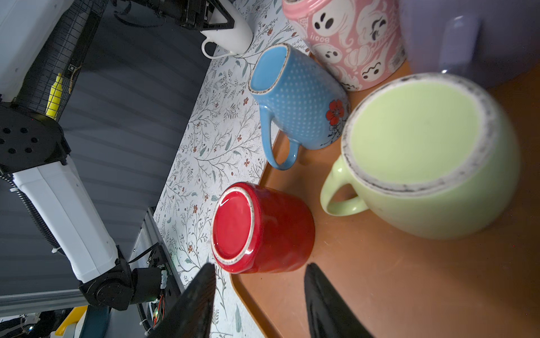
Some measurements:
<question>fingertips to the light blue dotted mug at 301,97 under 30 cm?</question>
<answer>yep</answer>
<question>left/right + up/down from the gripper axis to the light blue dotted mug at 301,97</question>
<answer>right: 4.1 cm, then up: 6.0 cm</answer>
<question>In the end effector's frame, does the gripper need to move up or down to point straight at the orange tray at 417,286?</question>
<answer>down</answer>
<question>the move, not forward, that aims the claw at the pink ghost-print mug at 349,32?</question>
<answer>right: 7.8 cm, then up: 10.9 cm</answer>
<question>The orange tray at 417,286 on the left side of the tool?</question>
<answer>nope</answer>
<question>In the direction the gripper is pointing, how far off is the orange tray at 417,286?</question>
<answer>roughly 2.7 cm</answer>
